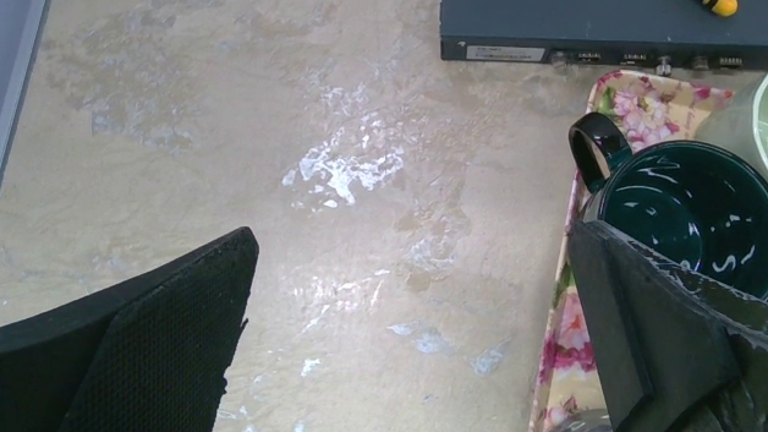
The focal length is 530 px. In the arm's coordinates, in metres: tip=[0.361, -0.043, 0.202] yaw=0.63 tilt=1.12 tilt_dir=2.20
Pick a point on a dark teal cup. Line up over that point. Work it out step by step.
Dark teal cup: at (680, 193)
Going straight down, the gripper lands at: (436, 271)
Offset right in the image ~ 0.140 m
Offset up in the image ~ 0.041 m
Image right, in the arm's axes = (cos(yaw), sin(yaw)) = (cos(0.63), sin(0.63)) = (0.808, 0.589)
Image up, in the arm's axes = (-sin(yaw), cos(yaw)) = (-0.589, 0.808)
Move = offset right * image right + offset up * image up = 0.140 * (0.808, 0.589) + 0.041 * (-0.589, 0.808) = (0.089, 0.116) m
New position = tip + move = (0.361, -0.043) + (0.089, 0.116) = (0.450, 0.073) m
Distance to move = sqrt(0.089**2 + 0.116**2) = 0.146 m
Lined up before moving (within 0.02 m)? 0.146 >= 0.02, so no
